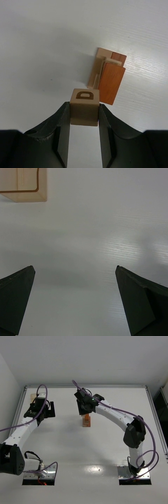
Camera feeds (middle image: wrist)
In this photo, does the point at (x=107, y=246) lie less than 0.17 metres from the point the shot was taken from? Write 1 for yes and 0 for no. 0
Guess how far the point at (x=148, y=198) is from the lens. That's 0.29 metres.
